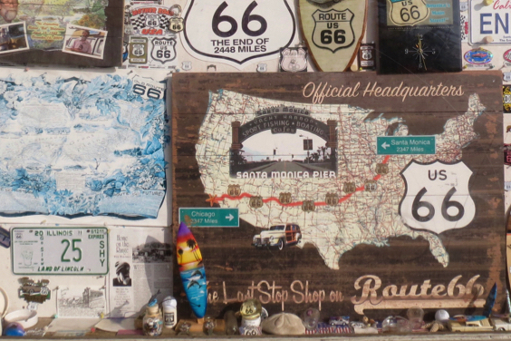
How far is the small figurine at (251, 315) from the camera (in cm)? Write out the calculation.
Opposite edges: (250, 299), (250, 336)
True span: about 15.5 cm
Apparent span = 336 - 299 = 37 px
Focal length: about 500 px
Distance = focal length * true span / apparent span = 500 * 15.5 / 37 = 209.5 cm
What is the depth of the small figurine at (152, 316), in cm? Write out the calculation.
Opposite edges: (152, 296), (152, 336)
True span: about 16.5 cm
Apparent span = 336 - 296 = 40 px
Distance = focal length * true span / apparent span = 500 * 16.5 / 40 = 206.2 cm
